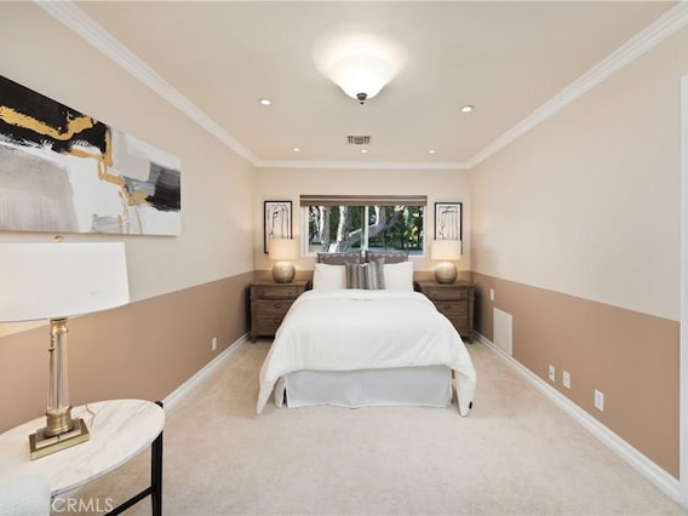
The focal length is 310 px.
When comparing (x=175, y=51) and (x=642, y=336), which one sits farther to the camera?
(x=175, y=51)

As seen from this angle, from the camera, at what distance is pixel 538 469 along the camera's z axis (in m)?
1.66

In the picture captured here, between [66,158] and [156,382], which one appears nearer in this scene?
[66,158]

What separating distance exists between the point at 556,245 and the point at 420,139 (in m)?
1.76

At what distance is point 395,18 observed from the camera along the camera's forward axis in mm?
1570

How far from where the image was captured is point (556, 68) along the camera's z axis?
1928 mm

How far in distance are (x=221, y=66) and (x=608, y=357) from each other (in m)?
3.12

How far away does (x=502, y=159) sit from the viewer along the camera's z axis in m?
3.29

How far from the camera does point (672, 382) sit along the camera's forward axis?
1.47 meters

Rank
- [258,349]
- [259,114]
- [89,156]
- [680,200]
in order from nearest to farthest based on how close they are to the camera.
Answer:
[680,200]
[89,156]
[259,114]
[258,349]

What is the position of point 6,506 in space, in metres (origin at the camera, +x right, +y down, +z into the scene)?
(-0.64, 0.47, 0.62)

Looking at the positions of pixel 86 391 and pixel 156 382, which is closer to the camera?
pixel 86 391

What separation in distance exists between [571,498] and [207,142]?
366 centimetres

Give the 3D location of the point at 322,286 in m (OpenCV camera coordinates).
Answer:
(-0.25, 0.36, 3.86)

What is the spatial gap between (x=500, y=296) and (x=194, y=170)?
132 inches

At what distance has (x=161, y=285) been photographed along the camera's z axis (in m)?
2.36

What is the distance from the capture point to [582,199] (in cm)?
208

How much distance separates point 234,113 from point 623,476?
3.70 metres

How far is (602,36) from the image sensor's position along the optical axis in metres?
1.62

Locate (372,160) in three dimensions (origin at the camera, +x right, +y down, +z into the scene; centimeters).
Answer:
(40, -133, 417)

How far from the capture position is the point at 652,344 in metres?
1.57

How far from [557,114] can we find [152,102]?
3.04 meters

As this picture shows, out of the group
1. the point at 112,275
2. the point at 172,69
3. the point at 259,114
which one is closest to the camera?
the point at 112,275
